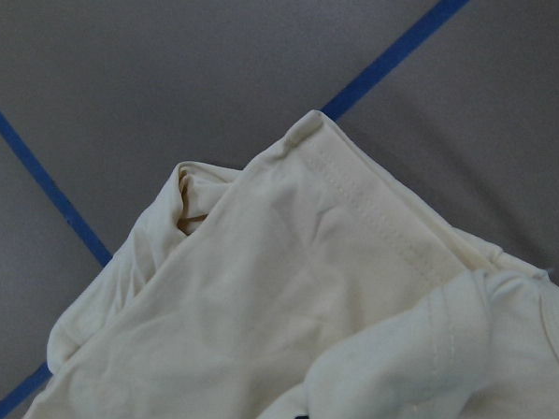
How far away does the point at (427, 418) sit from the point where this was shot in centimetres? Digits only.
16.6
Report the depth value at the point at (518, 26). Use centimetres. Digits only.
20.5
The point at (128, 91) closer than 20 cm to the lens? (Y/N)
N
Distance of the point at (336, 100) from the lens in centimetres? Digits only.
22.8
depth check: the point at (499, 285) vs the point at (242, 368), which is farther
point at (242, 368)
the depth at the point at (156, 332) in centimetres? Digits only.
25.4
